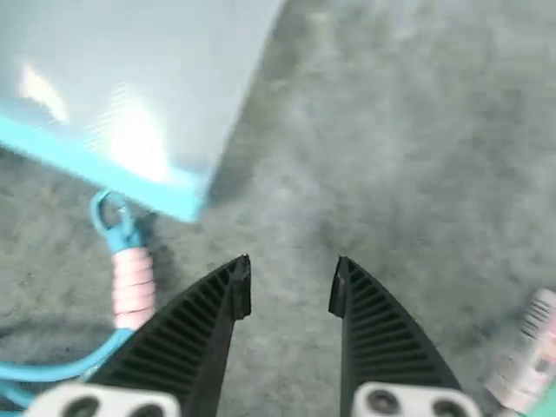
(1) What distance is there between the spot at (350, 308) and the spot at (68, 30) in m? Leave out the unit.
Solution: 0.152
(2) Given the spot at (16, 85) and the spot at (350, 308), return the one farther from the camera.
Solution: spot at (16, 85)
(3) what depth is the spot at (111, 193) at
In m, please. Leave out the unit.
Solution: 0.170
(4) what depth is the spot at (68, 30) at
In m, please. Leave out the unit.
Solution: 0.157
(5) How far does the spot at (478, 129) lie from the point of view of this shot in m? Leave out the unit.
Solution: 0.178
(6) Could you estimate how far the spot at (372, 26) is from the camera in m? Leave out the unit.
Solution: 0.167
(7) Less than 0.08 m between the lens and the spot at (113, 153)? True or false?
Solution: False
